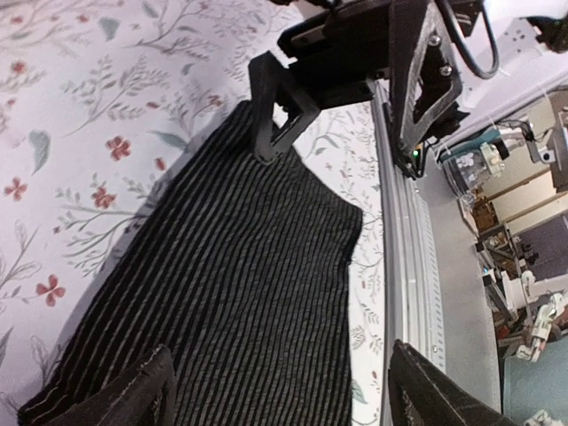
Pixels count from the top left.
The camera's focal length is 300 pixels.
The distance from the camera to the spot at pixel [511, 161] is 3.976 m.
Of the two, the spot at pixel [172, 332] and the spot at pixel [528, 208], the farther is the spot at pixel [528, 208].
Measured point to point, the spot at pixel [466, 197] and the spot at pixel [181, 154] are 0.916 m apart.
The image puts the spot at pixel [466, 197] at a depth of 0.838 m.
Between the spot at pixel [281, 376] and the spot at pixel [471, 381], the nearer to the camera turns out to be the spot at pixel [281, 376].
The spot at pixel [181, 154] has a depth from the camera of 0.195 m.
